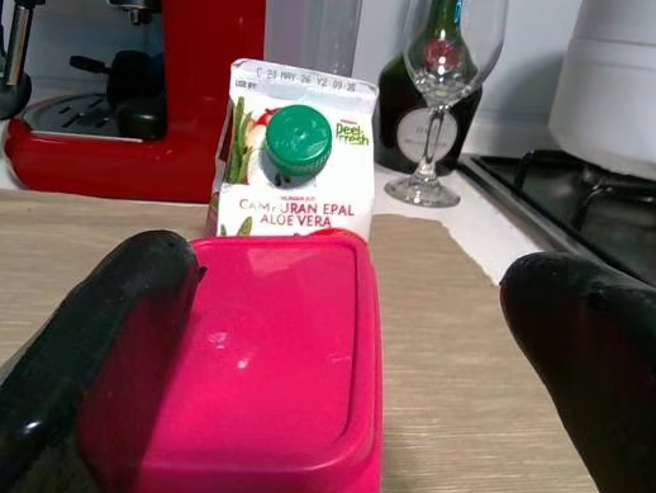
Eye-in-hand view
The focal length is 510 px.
Prompt: How far are the pink-lidded container at x=275, y=365 and the aloe vera carton at x=293, y=169 from each other?
Response: 4.7 in.

Prompt: Tell me the distance from the camera to point x=437, y=24.
Response: 15.8 in.

Prompt: Out of point x=88, y=389 and the pink-lidded container at x=275, y=365, which one is the farther away?
Response: The pink-lidded container at x=275, y=365.

Prompt: Under 35 in from the camera, the red coffee machine at x=150, y=61? True or false?
Response: True.

Prompt: Measure the red coffee machine at x=150, y=61 to point x=408, y=448, straight line.
Response: 18.0 in.

Prompt: Let me know the depth of the aloe vera carton at x=293, y=169.
Response: 8.3 in.

Prompt: Is the gap between the camera and point x=562, y=347 smaller than 6 in? True or false?
Response: True.

Prompt: In this image, is point x=521, y=197 over 10 in away from the camera? True or false?
Response: True.

